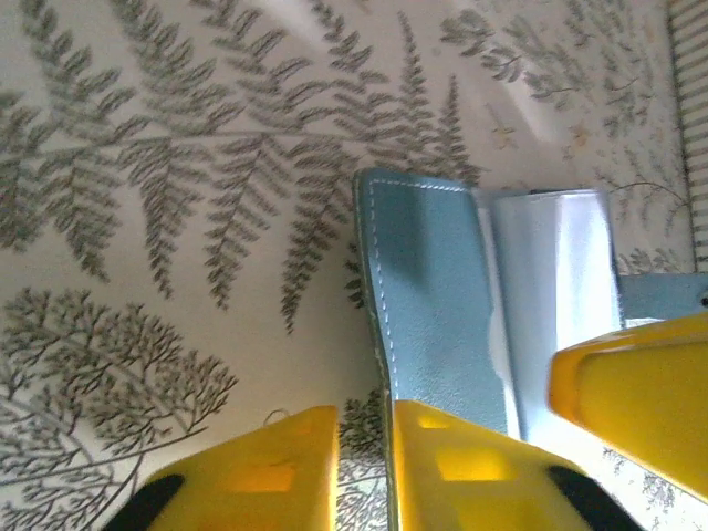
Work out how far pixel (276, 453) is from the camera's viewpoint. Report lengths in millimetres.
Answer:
71 millimetres
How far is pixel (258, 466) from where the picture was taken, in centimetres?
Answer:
7.2 centimetres
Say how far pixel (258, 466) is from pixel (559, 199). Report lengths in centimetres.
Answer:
13.4 centimetres
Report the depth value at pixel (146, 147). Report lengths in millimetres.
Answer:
95 millimetres
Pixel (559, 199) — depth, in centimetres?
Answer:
15.4 centimetres
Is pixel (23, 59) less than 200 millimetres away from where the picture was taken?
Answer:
yes
